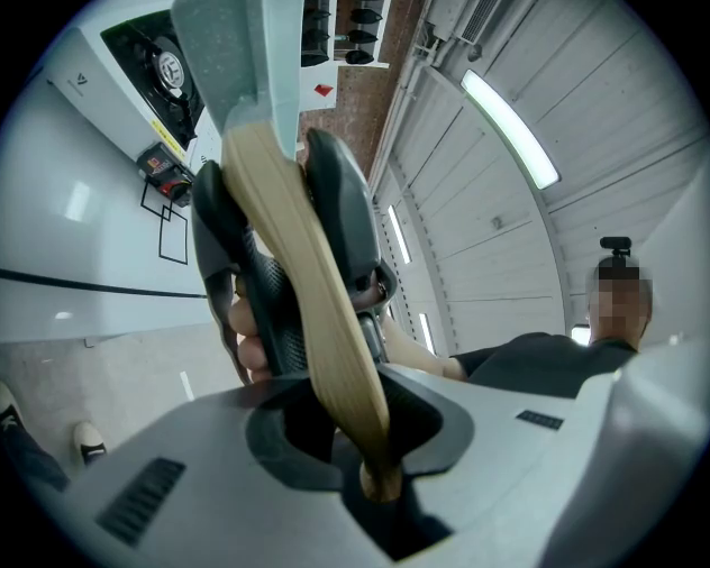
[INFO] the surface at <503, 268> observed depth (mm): 1538
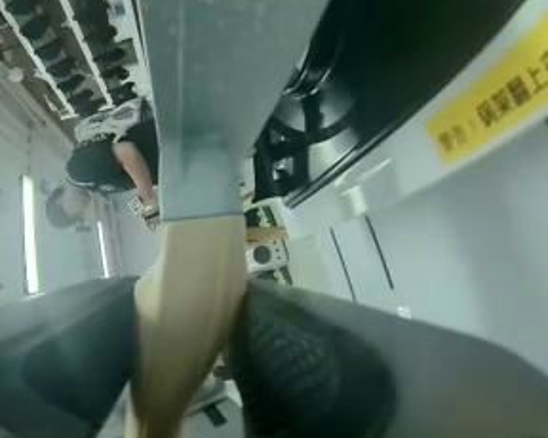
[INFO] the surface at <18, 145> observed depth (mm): 2583
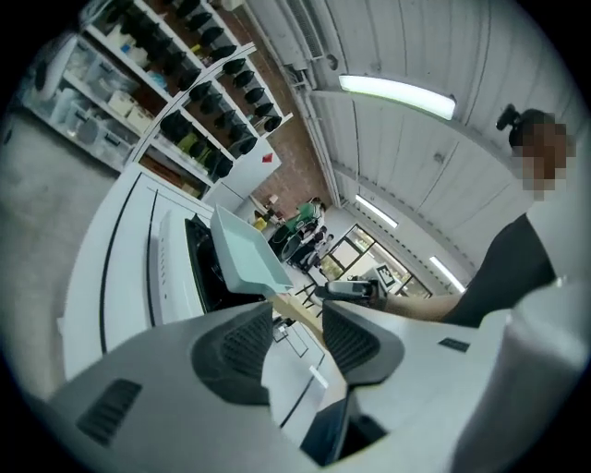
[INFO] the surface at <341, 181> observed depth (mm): 3813
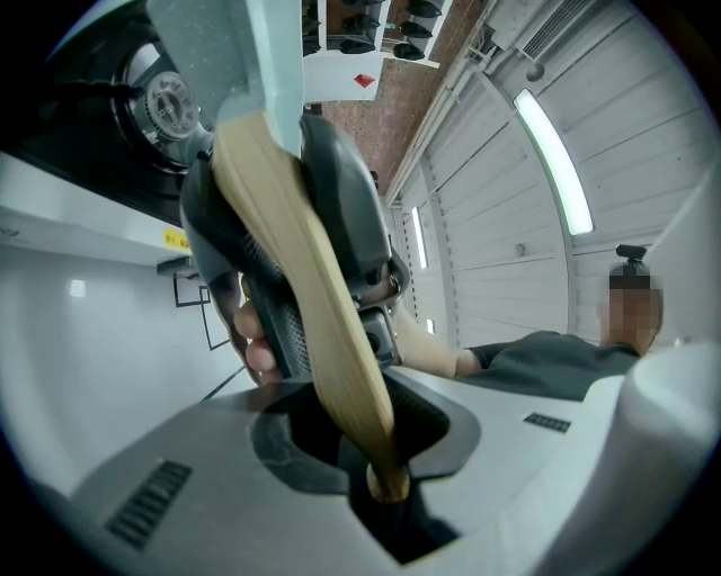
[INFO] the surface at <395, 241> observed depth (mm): 4135
